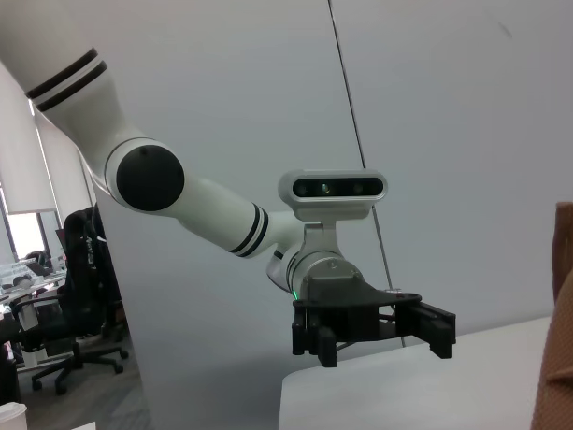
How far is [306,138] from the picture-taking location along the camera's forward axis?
78.5cm

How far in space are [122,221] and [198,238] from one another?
10.5 cm

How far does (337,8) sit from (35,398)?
3035 mm

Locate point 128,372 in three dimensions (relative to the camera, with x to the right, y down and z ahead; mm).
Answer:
(-896, 895, 3245)

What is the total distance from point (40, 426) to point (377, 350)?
239.6 centimetres

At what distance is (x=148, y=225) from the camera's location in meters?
0.785

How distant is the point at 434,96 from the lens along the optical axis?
79.1 cm

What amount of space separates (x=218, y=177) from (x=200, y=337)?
0.228m

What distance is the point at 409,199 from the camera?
0.803m

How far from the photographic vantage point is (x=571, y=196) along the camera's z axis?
81.3 cm

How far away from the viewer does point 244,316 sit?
802 millimetres

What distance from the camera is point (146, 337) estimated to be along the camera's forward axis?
798mm

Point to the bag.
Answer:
(564, 348)

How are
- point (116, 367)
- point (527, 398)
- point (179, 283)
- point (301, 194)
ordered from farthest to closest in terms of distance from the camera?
1. point (116, 367)
2. point (179, 283)
3. point (527, 398)
4. point (301, 194)

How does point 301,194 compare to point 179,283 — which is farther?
point 179,283

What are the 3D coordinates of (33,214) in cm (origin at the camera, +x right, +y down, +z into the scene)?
(-179.3, -0.3, 407.2)

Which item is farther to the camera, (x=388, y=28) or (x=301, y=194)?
(x=388, y=28)

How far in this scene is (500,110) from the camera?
2.616 feet
